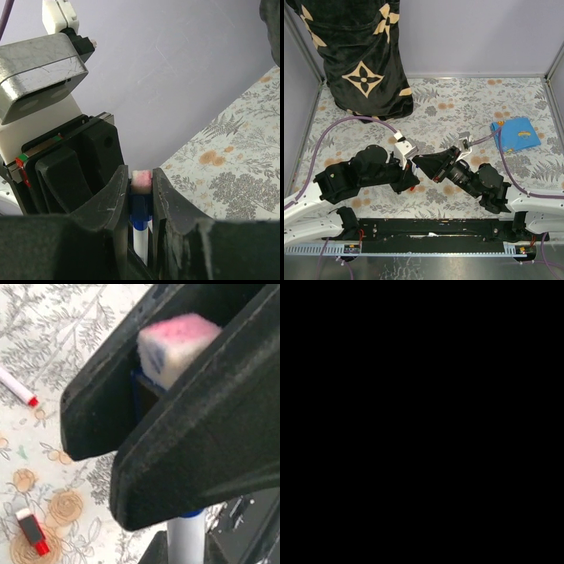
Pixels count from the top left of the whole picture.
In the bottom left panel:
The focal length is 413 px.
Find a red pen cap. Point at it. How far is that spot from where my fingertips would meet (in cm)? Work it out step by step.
Where the fingertips would meet: pixel (188, 537), depth ≈ 14.9 cm
Red pen cap: pixel (32, 531), depth ≈ 32.1 cm
Ahead = object depth − fingertip depth = 32.1 − 14.9 = 17.2 cm
Right of the fingertips ≈ -12.6 cm
Down from the fingertips ≈ 1.7 cm
Distance = √(ahead² + right² + down²) = √(17.2² + (-12.6)² + 1.7²) = 21.4 cm
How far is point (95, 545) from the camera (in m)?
0.35
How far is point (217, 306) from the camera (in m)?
0.07
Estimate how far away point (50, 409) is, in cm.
35.0
